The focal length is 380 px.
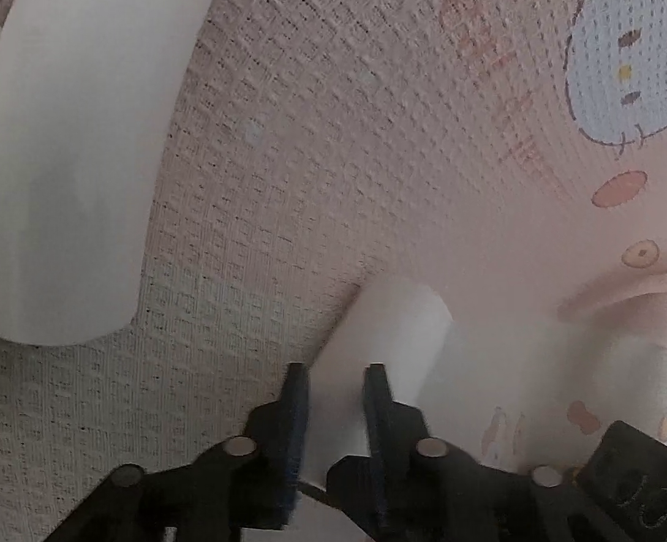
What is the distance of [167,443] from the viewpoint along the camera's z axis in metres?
0.108

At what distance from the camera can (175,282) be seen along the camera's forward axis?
11.6cm

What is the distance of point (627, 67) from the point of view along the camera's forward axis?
0.130 metres

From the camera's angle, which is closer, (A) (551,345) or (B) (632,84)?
(B) (632,84)

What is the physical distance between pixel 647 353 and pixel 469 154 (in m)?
0.454

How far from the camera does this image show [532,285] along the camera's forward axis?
1.208 feet

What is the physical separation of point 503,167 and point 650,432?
47.3cm

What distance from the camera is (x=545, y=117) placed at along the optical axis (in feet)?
0.531

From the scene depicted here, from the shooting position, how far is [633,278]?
40.1 cm

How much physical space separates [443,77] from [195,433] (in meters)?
0.156

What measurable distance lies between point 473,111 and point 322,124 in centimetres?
7.0

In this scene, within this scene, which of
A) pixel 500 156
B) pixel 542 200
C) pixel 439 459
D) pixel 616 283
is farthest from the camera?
pixel 616 283

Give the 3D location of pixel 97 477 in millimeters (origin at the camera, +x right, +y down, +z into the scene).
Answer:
(-74, 63, 87)

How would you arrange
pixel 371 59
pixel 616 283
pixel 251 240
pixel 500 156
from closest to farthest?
pixel 371 59 < pixel 251 240 < pixel 500 156 < pixel 616 283

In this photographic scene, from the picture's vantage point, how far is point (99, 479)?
3.44 inches

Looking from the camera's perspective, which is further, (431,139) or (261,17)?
(431,139)

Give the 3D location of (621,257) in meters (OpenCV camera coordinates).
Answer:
(0.386, -0.021, 0.397)

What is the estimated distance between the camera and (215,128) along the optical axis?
105mm

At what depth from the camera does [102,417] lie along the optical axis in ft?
0.305

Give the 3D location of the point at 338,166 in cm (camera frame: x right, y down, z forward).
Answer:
(0.2, -3.9, 13.9)

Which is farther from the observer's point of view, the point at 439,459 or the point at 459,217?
the point at 459,217

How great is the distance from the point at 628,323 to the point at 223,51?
1.817ft

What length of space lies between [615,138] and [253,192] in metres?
0.235
